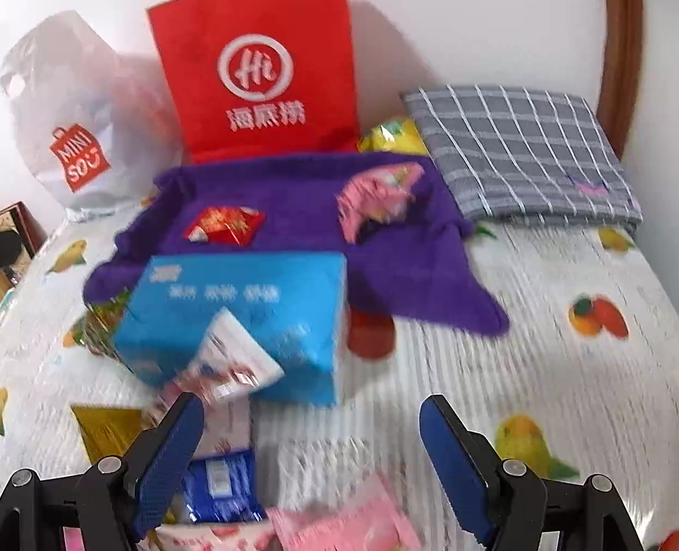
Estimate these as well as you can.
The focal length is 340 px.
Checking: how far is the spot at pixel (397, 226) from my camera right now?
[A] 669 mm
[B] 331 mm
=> [B]
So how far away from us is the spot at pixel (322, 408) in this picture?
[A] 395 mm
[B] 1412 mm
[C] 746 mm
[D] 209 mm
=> [D]
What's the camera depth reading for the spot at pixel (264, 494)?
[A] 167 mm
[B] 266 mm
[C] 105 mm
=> [A]
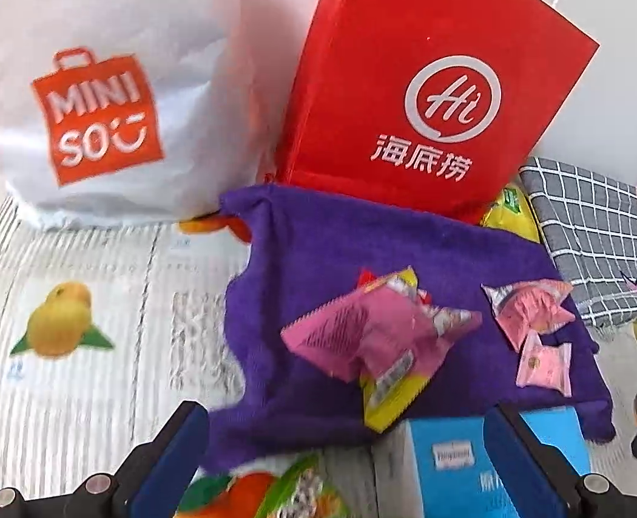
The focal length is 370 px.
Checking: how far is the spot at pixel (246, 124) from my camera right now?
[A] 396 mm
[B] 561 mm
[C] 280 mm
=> [C]
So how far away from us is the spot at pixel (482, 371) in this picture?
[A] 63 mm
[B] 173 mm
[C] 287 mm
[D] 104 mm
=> [C]
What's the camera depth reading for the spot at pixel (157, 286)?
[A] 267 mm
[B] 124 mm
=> [A]
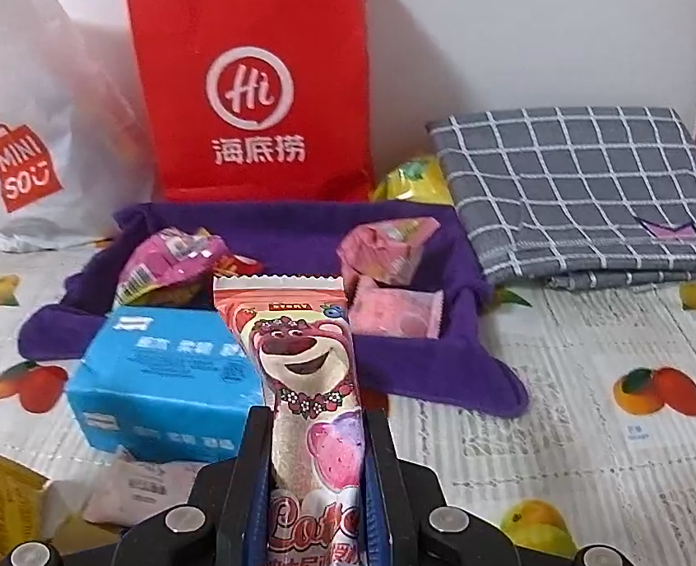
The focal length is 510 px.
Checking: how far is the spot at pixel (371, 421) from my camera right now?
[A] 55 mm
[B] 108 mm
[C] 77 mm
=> [B]
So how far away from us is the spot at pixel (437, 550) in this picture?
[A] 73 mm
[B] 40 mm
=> [A]
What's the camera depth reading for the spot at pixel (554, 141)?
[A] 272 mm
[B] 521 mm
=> [B]
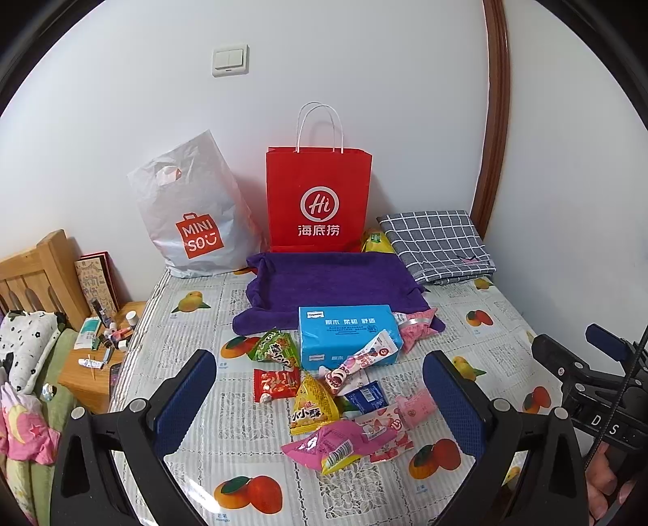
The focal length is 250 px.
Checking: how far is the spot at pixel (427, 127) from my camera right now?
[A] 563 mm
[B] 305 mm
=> [A]
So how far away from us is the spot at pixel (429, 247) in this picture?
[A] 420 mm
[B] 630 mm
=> [B]
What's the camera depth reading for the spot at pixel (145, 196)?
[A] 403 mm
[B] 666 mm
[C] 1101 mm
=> [A]
